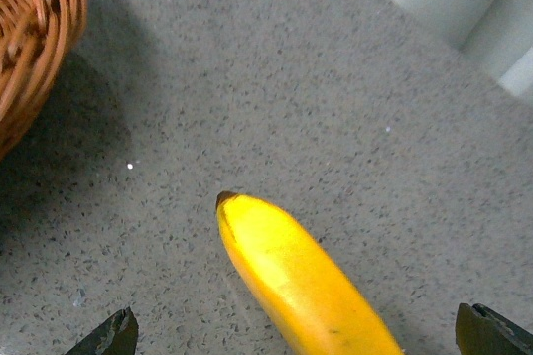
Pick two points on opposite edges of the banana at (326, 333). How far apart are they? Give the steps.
Real size ≈ 3.3 cm
Edges: (295, 351), (371, 308)
Apparent size = sqrt((371 - 295)^2 + (351 - 308)^2) = 87 px
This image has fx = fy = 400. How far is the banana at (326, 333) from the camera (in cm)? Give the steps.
Distance = focal length * real size / apparent size = 400 * 3.3 / 87 = 15.2 cm
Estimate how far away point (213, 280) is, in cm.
18.4
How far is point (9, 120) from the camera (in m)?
0.133
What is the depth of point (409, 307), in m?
0.192
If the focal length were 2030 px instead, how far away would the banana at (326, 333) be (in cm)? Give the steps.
Distance = focal length * real size / apparent size = 2030 * 3.3 / 87 = 77.0 cm
